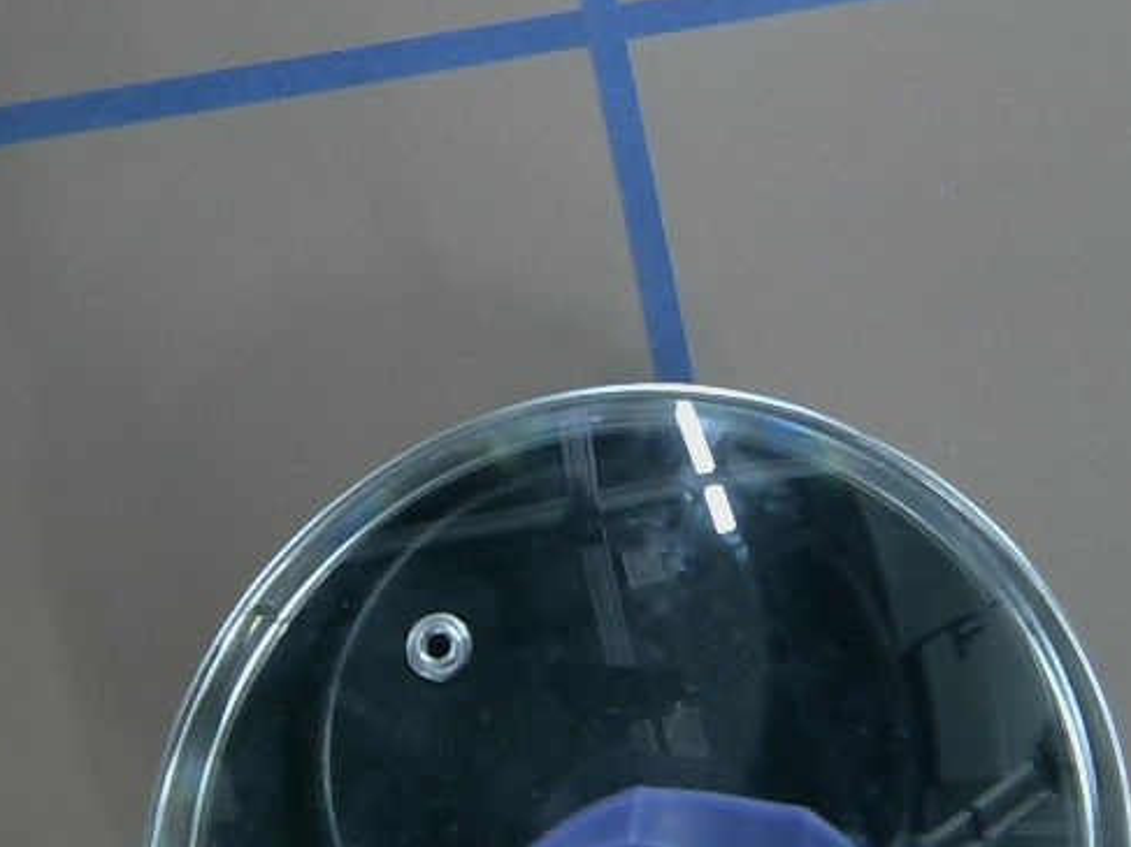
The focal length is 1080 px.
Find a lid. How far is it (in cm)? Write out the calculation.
Location: (437, 671)
Edges: (200, 672), (1090, 672)
Span in the image = 1090 - 200 = 890 px
True span ≈ 17.5 cm
Distance = focal length × true span / span in the image = 1080 × 17.5 / 890 = 21.2 cm
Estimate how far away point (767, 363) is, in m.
0.287
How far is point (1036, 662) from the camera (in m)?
0.220
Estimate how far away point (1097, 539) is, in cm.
29.2
